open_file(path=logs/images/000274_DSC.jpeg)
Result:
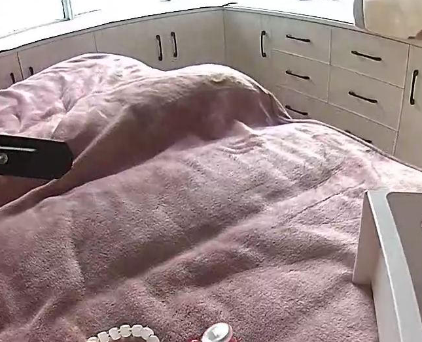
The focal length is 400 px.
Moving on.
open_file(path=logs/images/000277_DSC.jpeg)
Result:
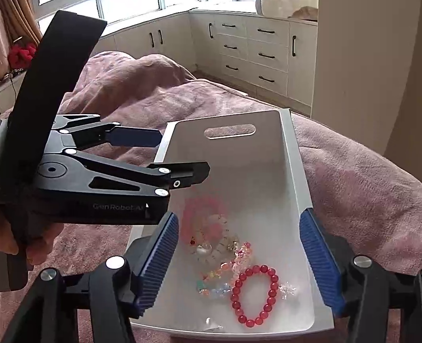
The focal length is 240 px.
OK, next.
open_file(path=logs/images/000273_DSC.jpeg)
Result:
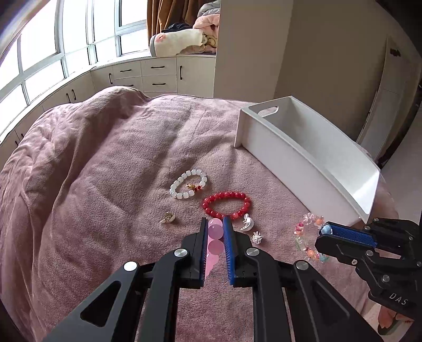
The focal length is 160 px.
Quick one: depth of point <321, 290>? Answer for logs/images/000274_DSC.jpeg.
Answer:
33 centimeters
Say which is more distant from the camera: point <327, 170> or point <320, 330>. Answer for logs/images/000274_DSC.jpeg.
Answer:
point <327, 170>
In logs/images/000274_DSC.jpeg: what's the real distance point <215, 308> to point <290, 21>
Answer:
159 centimeters
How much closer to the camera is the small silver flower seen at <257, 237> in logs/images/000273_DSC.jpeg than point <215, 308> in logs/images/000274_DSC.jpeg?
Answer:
10 centimeters
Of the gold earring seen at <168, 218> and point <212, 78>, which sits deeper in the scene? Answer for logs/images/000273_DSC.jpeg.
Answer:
point <212, 78>
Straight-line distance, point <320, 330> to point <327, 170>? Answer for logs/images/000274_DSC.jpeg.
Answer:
25 centimeters
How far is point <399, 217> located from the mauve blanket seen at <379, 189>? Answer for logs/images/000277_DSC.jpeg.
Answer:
6 centimeters
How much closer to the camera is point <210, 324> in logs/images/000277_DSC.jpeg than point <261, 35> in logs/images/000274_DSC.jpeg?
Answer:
160 centimeters
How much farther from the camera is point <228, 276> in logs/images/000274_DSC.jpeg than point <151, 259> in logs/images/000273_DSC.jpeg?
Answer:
16 centimeters
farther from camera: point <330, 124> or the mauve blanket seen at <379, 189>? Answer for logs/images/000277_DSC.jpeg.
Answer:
point <330, 124>
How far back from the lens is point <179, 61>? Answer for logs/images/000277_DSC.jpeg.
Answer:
201 centimeters
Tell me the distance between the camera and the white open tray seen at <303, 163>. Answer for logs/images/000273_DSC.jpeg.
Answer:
22 centimeters
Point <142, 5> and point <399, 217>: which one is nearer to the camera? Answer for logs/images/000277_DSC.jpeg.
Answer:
point <399, 217>
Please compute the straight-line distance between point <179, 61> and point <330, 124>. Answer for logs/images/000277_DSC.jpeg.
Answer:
154 centimeters
